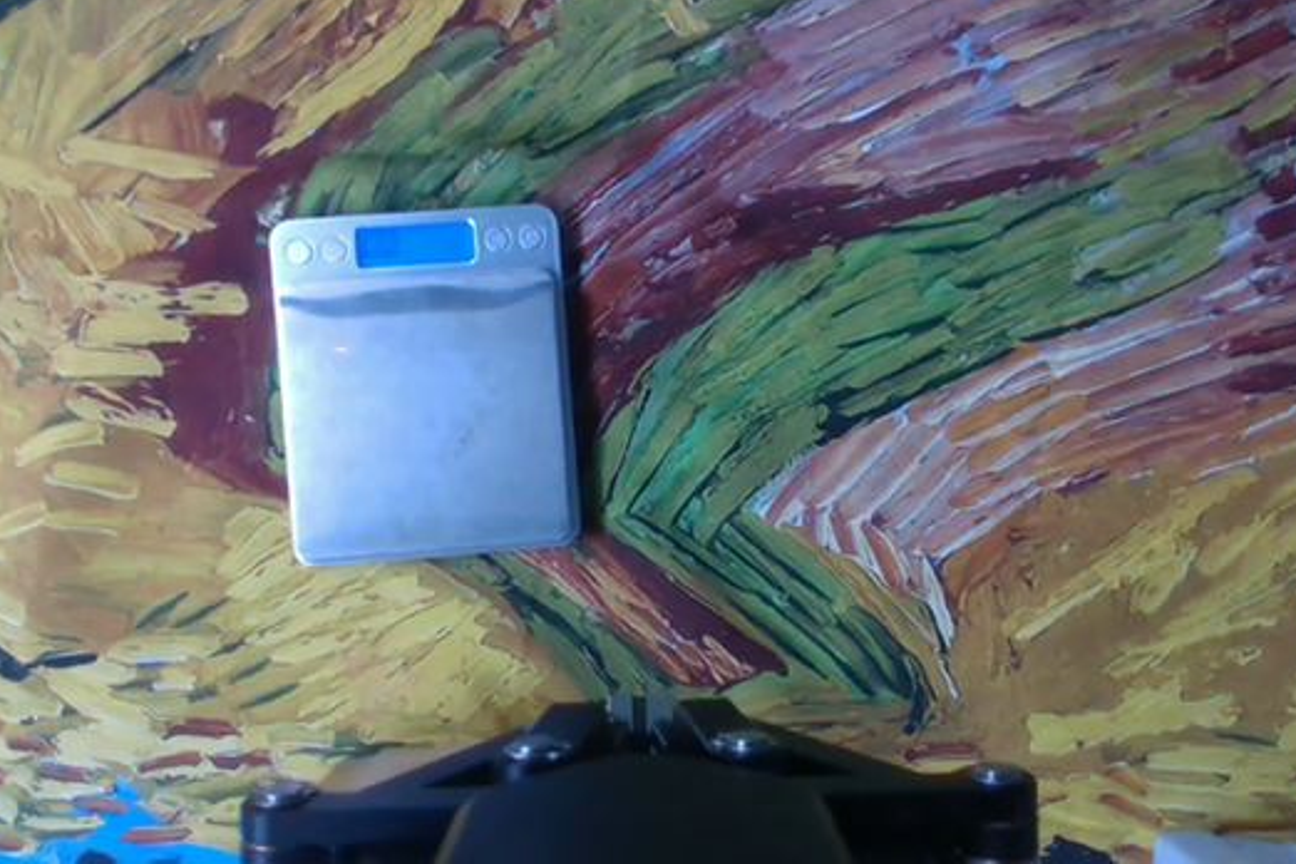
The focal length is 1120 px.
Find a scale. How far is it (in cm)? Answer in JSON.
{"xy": [428, 378], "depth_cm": 39.4}
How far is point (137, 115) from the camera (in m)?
0.40
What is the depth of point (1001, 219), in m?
0.41
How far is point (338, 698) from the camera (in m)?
0.41
